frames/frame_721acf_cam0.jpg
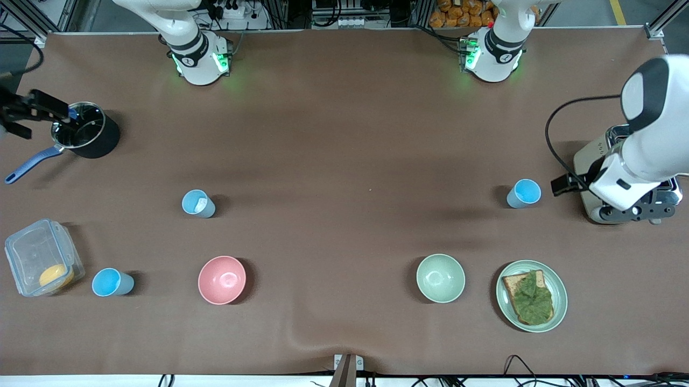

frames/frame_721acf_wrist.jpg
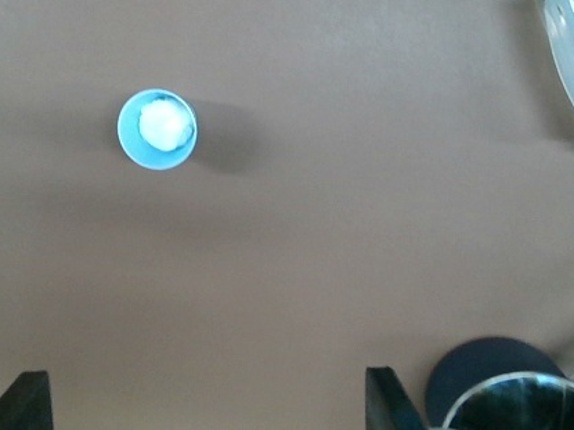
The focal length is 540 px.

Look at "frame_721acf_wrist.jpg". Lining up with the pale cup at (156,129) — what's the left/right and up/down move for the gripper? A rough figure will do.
Left: 0.08m and up: 0.07m.
